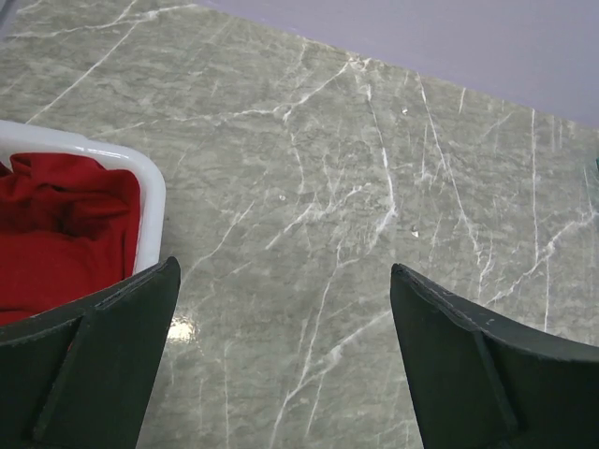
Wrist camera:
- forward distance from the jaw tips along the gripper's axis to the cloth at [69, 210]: 97 millimetres
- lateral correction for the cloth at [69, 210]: Left: 165 millimetres
